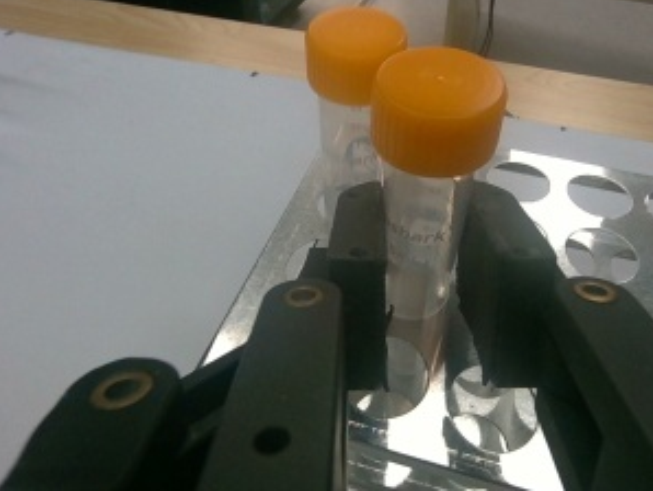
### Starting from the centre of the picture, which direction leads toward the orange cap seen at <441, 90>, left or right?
right

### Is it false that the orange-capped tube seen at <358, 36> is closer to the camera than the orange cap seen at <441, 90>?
yes

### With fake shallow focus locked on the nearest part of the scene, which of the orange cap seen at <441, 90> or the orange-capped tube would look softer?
the orange-capped tube

